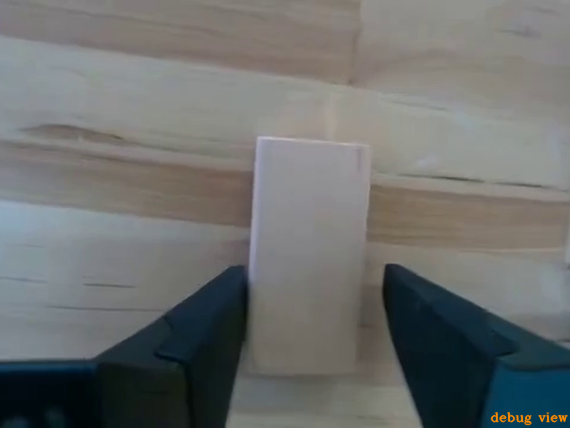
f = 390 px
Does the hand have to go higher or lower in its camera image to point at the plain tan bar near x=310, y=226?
up
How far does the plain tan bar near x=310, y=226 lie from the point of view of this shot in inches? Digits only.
4.1
